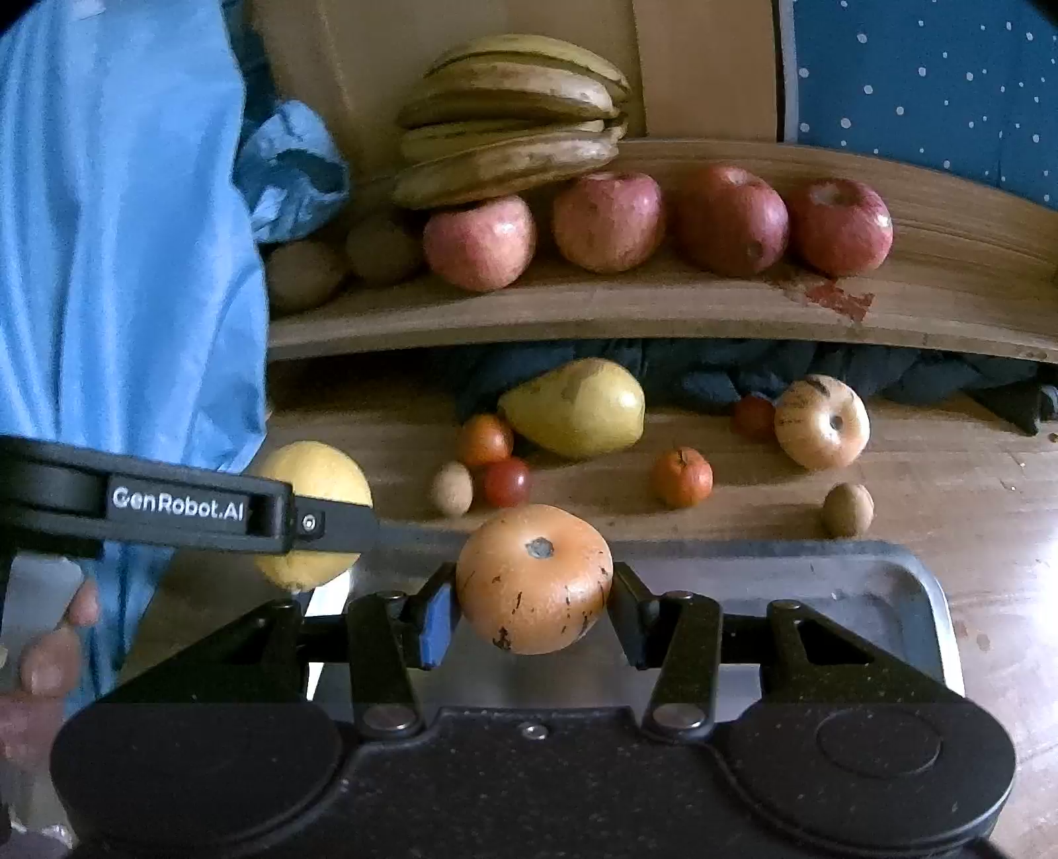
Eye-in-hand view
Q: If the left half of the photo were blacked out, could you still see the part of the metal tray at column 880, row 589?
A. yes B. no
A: A
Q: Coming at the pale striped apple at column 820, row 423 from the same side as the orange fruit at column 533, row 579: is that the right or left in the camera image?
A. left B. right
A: A
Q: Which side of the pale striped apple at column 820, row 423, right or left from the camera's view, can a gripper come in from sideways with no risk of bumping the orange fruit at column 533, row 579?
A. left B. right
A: B
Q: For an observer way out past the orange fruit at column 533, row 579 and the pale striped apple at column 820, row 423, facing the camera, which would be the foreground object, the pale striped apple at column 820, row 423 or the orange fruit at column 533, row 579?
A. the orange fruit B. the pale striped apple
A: B
